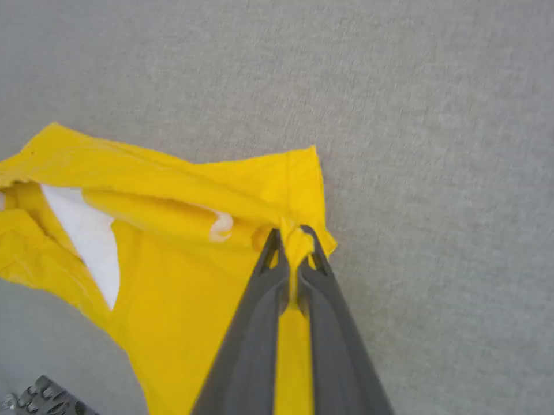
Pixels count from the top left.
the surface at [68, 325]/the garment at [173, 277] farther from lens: the surface at [68, 325]
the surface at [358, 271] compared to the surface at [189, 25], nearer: the surface at [358, 271]
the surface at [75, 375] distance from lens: 222 millimetres
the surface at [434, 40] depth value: 166 millimetres
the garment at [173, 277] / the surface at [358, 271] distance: 108 millimetres
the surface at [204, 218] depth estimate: 154 millimetres
